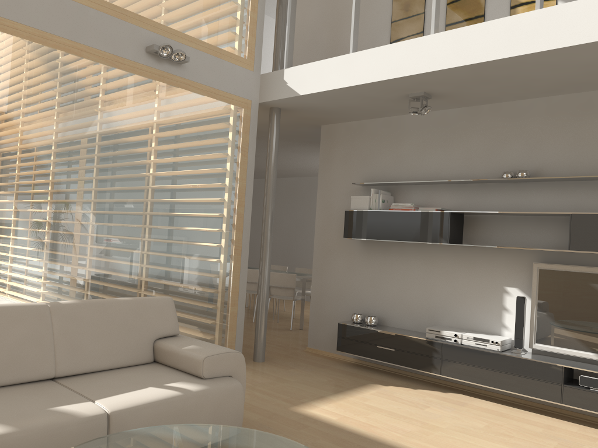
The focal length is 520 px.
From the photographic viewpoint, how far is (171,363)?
10.9 ft

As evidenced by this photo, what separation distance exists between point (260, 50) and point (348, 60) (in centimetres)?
117

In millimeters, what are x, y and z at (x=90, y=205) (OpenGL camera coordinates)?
(-1632, 144, -4048)

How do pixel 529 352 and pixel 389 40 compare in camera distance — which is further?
pixel 389 40

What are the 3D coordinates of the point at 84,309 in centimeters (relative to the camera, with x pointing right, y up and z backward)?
(-132, -53, -319)

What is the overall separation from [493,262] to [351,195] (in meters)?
1.76

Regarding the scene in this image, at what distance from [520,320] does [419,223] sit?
123 cm

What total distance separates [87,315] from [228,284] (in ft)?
6.71

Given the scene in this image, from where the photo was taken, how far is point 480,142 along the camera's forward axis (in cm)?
491

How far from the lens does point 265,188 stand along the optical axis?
5499 mm

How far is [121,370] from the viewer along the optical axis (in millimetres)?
3211

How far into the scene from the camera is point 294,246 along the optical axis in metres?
11.5

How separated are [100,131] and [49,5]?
95 cm

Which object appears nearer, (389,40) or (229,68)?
(229,68)

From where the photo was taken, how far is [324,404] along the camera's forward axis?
4159 millimetres

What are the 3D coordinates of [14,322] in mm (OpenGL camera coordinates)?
(-1575, -544, -2865)

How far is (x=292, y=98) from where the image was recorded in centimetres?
511

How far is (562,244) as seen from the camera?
4.39 metres

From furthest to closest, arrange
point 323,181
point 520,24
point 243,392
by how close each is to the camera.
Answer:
point 323,181
point 520,24
point 243,392

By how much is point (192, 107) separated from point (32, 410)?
304 cm

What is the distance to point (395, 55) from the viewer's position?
14.1ft

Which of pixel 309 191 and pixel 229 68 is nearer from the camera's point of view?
pixel 229 68

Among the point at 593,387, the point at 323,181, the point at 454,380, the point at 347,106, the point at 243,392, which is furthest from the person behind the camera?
the point at 323,181
